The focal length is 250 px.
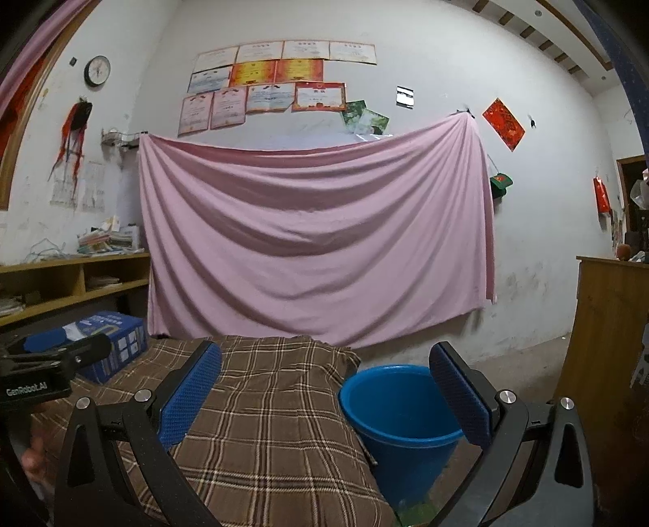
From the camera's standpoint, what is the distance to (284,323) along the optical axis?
1089 mm

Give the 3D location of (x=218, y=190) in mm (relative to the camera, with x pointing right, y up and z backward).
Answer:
(-494, 381, -1072)

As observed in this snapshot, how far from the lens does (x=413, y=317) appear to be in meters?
1.14

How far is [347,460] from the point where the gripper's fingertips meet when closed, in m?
0.20

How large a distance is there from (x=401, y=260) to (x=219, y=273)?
842 mm

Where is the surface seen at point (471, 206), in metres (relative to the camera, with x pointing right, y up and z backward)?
(0.788, 0.334, -1.112)

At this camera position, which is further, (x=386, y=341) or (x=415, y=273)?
(x=386, y=341)

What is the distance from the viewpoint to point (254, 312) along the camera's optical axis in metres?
1.07

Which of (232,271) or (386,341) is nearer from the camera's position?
(232,271)

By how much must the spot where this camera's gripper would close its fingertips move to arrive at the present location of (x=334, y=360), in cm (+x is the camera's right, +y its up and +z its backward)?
(2.2, -13.4, -32.1)

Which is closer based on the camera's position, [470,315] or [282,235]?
[282,235]

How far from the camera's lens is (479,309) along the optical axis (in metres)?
1.24

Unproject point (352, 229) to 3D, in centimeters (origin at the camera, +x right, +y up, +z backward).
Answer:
(13.7, 18.5, -111.8)

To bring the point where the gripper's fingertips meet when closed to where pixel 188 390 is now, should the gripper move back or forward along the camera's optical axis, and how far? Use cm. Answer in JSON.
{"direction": "back", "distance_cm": 5.2}

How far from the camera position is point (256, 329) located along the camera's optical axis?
3.560ft

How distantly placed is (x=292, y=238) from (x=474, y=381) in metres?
1.06

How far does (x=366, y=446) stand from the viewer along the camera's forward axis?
0.30 metres

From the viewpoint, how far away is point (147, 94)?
3.372 feet

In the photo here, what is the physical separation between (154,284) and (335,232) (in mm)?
916

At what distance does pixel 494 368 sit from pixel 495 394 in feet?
5.18

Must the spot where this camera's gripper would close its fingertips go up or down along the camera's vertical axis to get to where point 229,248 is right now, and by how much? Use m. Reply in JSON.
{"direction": "up", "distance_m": 0.138}

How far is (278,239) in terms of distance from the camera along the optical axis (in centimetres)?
109.8

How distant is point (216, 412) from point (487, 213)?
1.41 meters

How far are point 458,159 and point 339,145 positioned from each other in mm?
649

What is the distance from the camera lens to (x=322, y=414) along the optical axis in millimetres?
301
